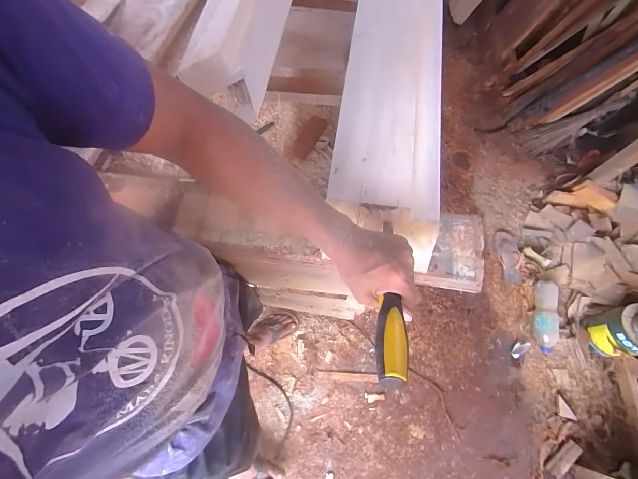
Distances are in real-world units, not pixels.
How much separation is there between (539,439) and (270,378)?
100.8 cm

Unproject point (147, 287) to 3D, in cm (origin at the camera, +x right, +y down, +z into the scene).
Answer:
(-15.4, 4.3, 27.4)

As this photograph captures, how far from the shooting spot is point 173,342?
291 millimetres

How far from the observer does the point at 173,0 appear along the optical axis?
0.69 metres

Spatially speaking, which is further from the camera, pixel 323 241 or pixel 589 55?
pixel 589 55

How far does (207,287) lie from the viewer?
364 mm

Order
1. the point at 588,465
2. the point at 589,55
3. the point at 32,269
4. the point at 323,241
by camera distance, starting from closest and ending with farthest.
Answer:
the point at 32,269
the point at 323,241
the point at 588,465
the point at 589,55

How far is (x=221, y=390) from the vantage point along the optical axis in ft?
1.58

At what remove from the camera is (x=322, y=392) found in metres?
1.16

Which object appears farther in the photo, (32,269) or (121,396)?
(121,396)

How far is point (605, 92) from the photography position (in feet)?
4.42

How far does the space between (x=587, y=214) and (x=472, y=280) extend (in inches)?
52.33

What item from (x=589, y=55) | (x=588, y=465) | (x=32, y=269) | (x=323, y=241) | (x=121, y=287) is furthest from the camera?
(x=589, y=55)

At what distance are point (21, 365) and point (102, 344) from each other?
0.156 feet

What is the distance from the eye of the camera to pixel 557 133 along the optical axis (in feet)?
4.80

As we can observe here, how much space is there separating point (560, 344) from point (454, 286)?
106.8cm

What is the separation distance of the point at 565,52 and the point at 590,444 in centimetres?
176.5

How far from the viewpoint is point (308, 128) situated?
61.8 centimetres

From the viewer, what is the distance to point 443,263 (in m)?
0.49

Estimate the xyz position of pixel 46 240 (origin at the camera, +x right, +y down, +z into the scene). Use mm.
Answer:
(-149, 0, 167)

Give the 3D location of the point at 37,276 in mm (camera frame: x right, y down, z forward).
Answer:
(-154, 20, 168)

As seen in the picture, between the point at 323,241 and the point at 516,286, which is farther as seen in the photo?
the point at 516,286

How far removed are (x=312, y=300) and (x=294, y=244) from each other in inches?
15.63
